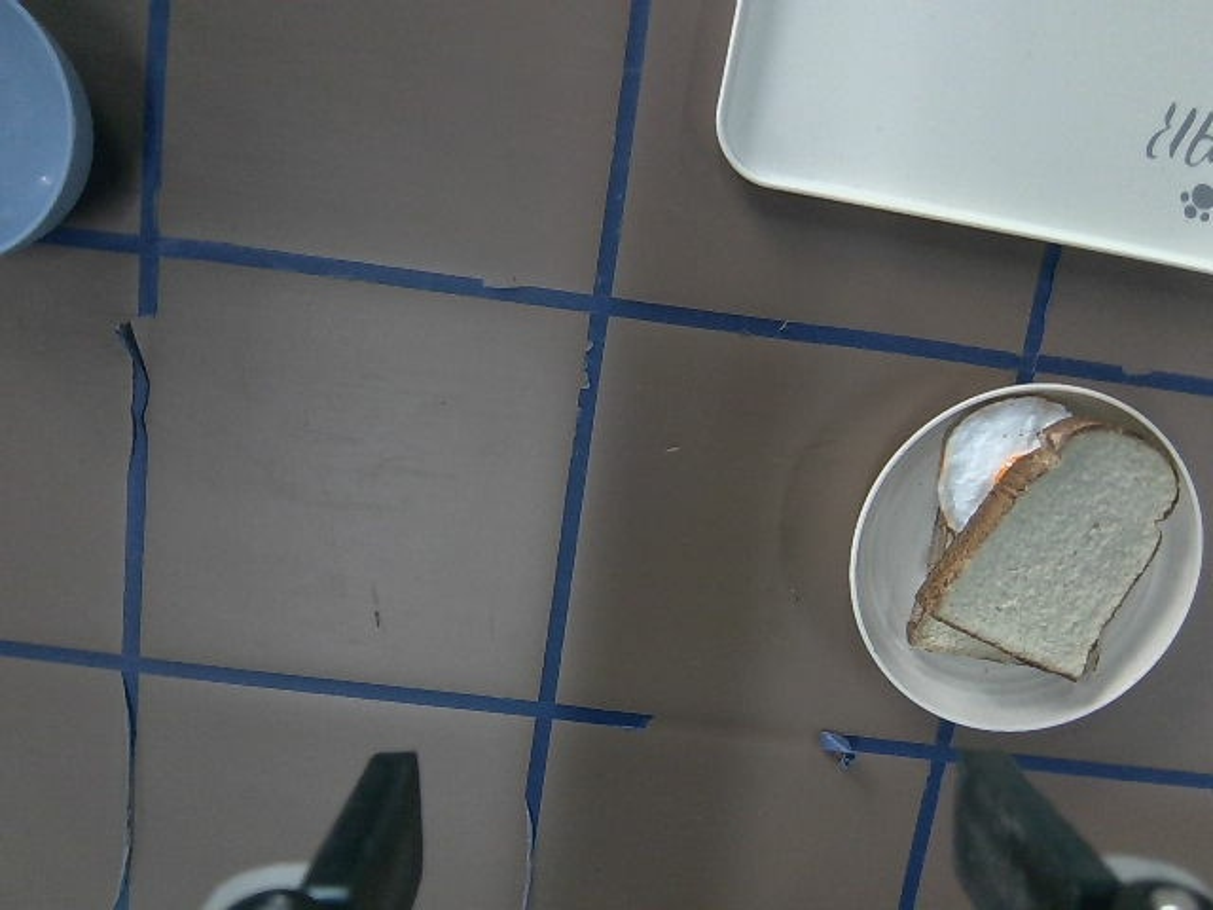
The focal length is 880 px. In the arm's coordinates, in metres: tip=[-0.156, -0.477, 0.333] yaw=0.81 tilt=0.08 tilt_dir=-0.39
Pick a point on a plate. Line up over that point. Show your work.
Plate: at (975, 692)
Where the gripper would land: (616, 453)
Offset right in the image ≈ 0.208 m
Offset up in the image ≈ -0.143 m
Image right, in the arm's axes = (cos(yaw), sin(yaw)) = (cos(0.81), sin(0.81)) = (0.689, 0.724)
Image up, in the arm's axes = (-sin(yaw), cos(yaw)) = (-0.724, 0.689)
Move = offset right × image right + offset up × image up = 0.208 × (0.689, 0.724) + (-0.143) × (-0.724, 0.689) = (0.247, 0.052) m
Target = tip + move = (-0.156, -0.477) + (0.247, 0.052) = (0.091, -0.425) m
Length of the move = √(0.247² + 0.052²) = 0.252 m
Lined up before the move (within 0.02 m)? 0.252 ≥ 0.02, so no
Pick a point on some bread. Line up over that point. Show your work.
Bread: at (1064, 535)
Where the gripper would land: (616, 453)
Offset right in the image ≈ 0.237 m
Offset up in the image ≈ -0.041 m
Image right, in the arm's axes = (cos(yaw), sin(yaw)) = (cos(0.81), sin(0.81)) = (0.689, 0.724)
Image up, in the arm's axes = (-sin(yaw), cos(yaw)) = (-0.724, 0.689)
Move = offset right × image right + offset up × image up = 0.237 × (0.689, 0.724) + (-0.041) × (-0.724, 0.689) = (0.193, 0.143) m
Target = tip + move = (-0.156, -0.477) + (0.193, 0.143) = (0.037, -0.334) m
Length of the move = √(0.193² + 0.143²) = 0.240 m
Lined up before the move (within 0.02 m)? 0.240 ≥ 0.02, so no
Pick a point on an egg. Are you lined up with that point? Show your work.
Egg: at (995, 435)
Where the gripper would land: (616, 453)
Offset right in the image ≈ 0.203 m
Offset up in the image ≈ 0.011 m
Image right, in the arm's axes = (cos(yaw), sin(yaw)) = (cos(0.81), sin(0.81)) = (0.689, 0.724)
Image up, in the arm's axes = (-sin(yaw), cos(yaw)) = (-0.724, 0.689)
Move = offset right × image right + offset up × image up = 0.203 × (0.689, 0.724) + 0.011 × (-0.724, 0.689) = (0.132, 0.155) m
Target = tip + move = (-0.156, -0.477) + (0.132, 0.155) = (-0.024, -0.322) m
Length of the move = √(0.132² + 0.155²) = 0.204 m
Lined up (within 0.02 m)? 0.204 ≥ 0.02, so no
